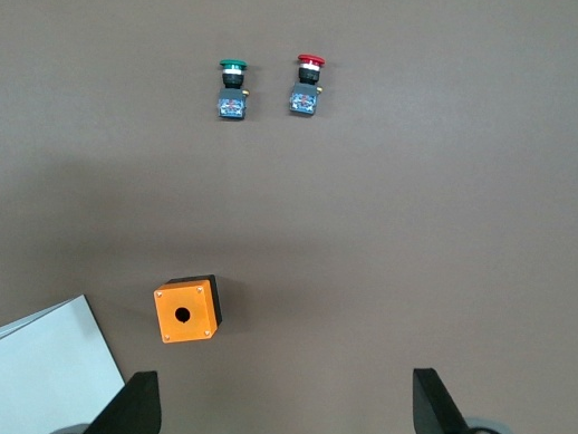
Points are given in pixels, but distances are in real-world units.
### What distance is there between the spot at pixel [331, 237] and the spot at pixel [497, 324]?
28.5 cm

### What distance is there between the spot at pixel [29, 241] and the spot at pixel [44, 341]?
19.5 cm

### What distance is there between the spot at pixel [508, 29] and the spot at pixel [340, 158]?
29.3 cm

